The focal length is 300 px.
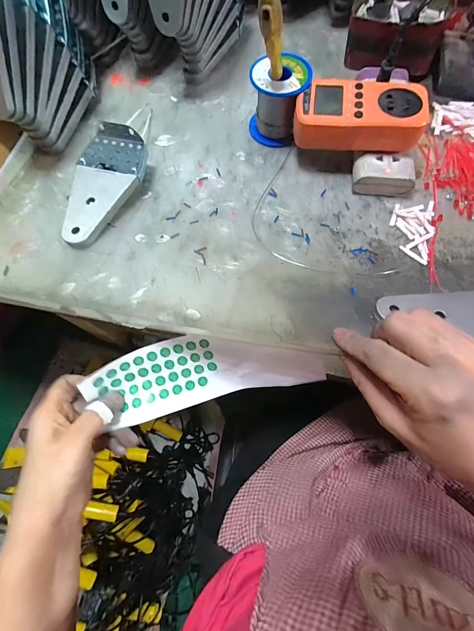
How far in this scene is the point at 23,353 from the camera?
116.4cm

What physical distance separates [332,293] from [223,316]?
0.103 m

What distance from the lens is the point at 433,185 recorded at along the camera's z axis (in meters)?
0.341

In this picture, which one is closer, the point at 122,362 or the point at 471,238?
the point at 122,362

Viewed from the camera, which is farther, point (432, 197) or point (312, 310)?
point (432, 197)

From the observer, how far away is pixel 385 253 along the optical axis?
1.011 feet

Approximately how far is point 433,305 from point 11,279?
0.381 metres

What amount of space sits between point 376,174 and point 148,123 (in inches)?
11.12

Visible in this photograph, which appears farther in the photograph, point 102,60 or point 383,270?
point 102,60

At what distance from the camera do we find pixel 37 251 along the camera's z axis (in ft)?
0.985

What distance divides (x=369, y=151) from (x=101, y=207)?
0.290 m

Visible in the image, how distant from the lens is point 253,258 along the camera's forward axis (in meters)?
0.293

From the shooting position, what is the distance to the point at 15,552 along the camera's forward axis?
0.671ft

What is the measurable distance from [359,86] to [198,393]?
35.5 centimetres

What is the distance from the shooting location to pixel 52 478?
21.9cm

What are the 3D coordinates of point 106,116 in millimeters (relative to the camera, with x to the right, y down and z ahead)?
(-169, -259, 389)

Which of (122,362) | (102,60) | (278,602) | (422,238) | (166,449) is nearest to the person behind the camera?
(278,602)

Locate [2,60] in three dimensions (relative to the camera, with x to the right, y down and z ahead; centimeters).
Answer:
(-21.4, -23.3, 27.3)

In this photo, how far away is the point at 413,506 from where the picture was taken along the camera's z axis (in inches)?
12.14

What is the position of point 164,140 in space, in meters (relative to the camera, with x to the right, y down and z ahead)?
(-0.090, -0.219, 0.374)

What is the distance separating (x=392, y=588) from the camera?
212 millimetres

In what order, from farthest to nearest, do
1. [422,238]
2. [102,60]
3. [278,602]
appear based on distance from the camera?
1. [102,60]
2. [422,238]
3. [278,602]

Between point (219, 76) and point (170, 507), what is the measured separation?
1003mm
